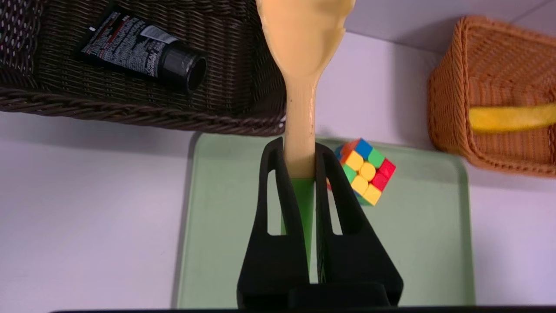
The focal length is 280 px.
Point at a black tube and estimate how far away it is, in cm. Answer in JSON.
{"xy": [143, 48], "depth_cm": 28.0}
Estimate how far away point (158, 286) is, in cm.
29.3
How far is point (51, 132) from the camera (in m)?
0.29
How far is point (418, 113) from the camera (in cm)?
41.7
